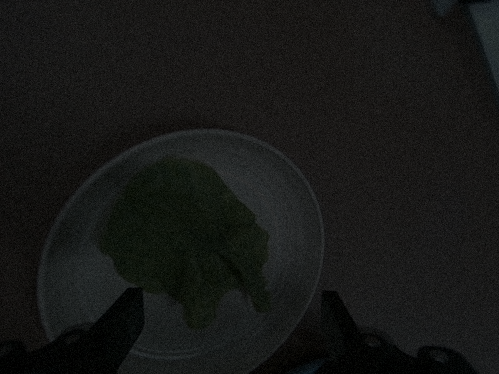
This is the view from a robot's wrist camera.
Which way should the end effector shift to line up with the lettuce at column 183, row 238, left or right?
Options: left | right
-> left
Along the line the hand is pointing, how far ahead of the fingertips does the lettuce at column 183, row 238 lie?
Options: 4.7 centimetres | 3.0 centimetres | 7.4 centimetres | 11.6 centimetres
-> 4.7 centimetres
